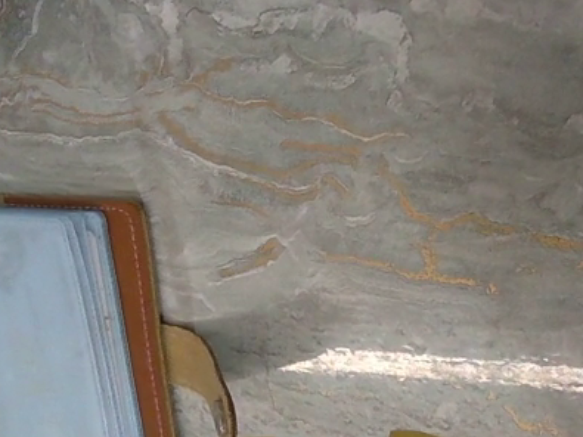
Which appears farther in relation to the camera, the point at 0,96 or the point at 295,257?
the point at 0,96

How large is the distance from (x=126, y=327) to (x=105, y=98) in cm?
7.3

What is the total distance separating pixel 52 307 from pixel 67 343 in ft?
0.042

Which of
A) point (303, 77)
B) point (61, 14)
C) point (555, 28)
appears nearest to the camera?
point (555, 28)

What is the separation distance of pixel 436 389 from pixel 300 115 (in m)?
0.083

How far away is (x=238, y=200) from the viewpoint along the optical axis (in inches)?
6.59

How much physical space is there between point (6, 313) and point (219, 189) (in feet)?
0.306

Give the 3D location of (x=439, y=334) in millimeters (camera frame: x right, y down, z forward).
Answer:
(40, 31, 152)

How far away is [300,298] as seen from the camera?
0.167 m

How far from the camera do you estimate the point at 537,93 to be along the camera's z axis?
12.8cm

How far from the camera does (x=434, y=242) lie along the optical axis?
0.479 feet

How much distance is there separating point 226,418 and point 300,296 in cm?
5.2

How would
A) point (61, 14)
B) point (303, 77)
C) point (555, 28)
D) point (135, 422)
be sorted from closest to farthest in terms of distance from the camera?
point (555, 28)
point (303, 77)
point (61, 14)
point (135, 422)

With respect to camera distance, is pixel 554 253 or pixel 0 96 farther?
pixel 0 96

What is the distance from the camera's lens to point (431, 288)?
14.9cm

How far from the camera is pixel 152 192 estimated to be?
0.179m

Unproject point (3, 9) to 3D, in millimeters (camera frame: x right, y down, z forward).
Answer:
(-89, -64, 186)

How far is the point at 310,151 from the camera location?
6.08 inches

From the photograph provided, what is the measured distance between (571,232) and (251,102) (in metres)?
0.088

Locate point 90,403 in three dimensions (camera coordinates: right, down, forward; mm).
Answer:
(-68, 63, 197)

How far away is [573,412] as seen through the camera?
0.141m

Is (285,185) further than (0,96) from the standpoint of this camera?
No

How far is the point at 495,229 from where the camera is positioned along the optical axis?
13.9 cm
